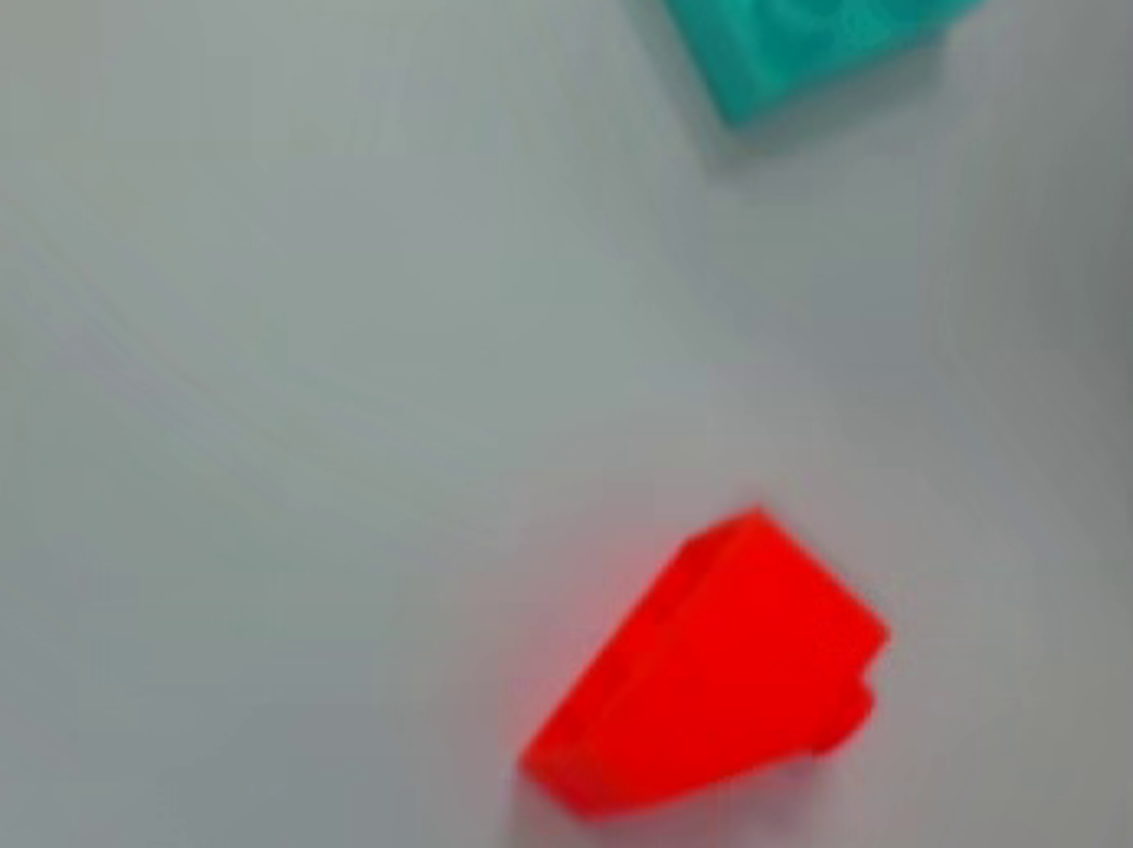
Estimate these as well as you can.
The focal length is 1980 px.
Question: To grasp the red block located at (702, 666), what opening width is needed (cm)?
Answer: 2.2 centimeters wide.

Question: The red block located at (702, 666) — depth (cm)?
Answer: The camera is 19.2 centimeters from the red block located at (702, 666).

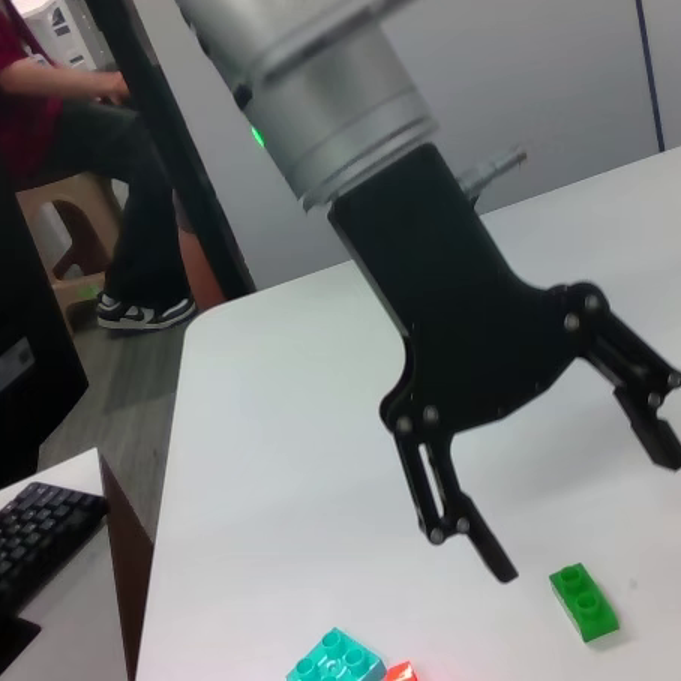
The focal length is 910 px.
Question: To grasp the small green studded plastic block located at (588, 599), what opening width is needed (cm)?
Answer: 1.6 centimeters wide.

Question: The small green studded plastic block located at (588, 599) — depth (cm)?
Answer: The camera is 36.8 centimeters from the small green studded plastic block located at (588, 599).

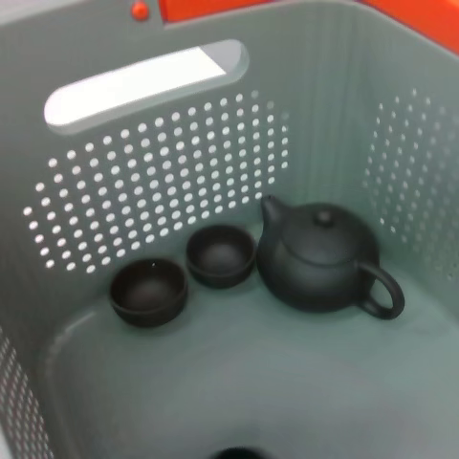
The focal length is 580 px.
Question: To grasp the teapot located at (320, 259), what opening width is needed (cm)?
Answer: 8.3 centimeters wide.

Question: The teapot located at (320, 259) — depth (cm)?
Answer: The camera is 37.1 centimeters from the teapot located at (320, 259).

